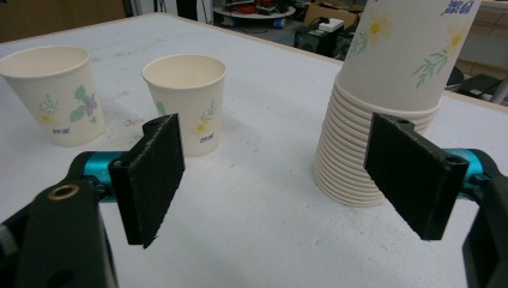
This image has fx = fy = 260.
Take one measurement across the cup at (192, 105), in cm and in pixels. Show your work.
Physical size ≈ 5.6 cm
Opposite edges: (156, 105), (222, 105)
Size in pixels = 222 - 156 = 66 px
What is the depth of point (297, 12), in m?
3.138
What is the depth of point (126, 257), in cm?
17.7
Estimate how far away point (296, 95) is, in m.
0.363
